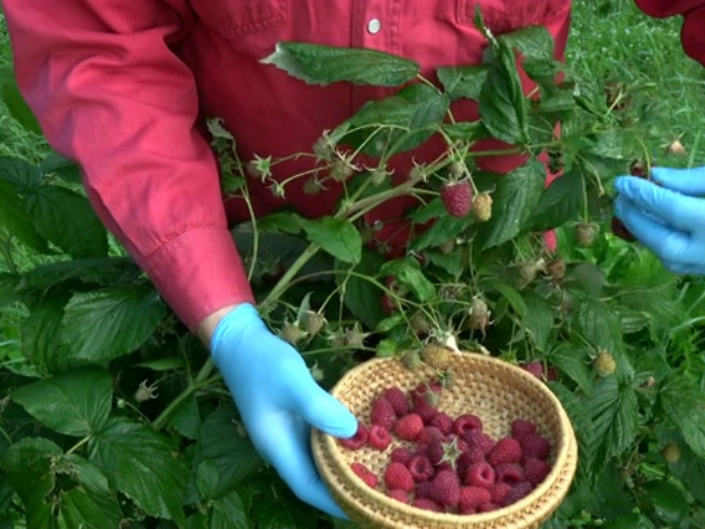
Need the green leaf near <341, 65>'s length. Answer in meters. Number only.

0.12

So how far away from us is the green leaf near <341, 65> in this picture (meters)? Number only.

1.37

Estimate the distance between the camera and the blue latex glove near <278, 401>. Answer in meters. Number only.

1.38

